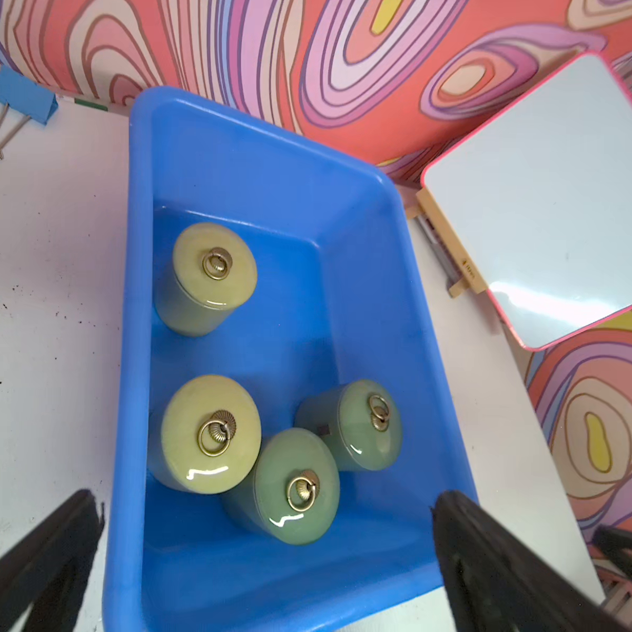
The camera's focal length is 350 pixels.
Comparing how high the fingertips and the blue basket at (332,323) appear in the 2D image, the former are lower.
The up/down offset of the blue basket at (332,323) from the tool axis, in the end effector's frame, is 13.9 cm down.
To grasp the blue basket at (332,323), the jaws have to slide right.
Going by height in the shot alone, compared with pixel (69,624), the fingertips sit higher.
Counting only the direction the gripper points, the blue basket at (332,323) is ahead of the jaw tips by 35.1 cm.
